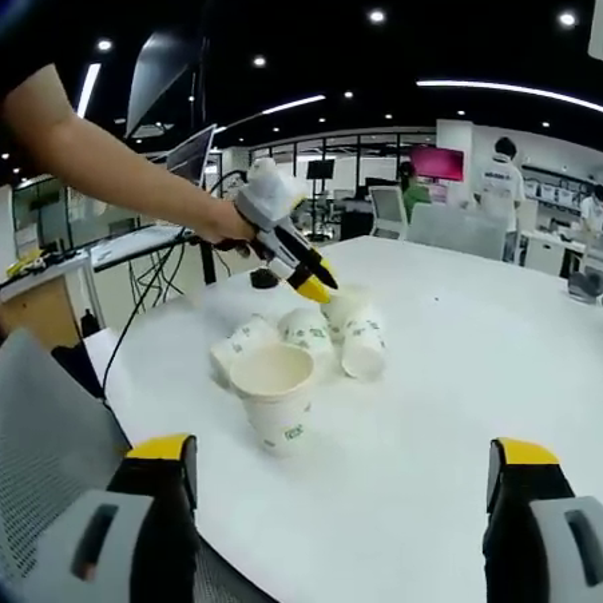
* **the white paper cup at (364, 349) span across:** 5.0 centimeters
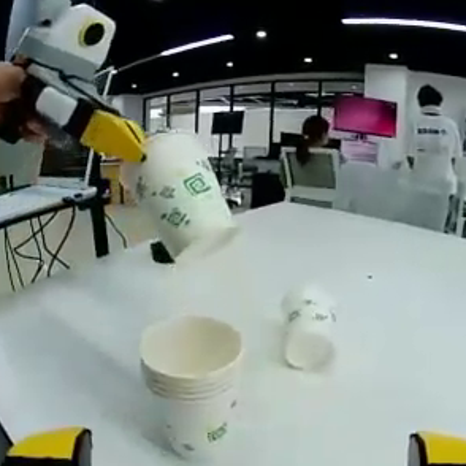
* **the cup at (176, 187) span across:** 5.4 centimeters
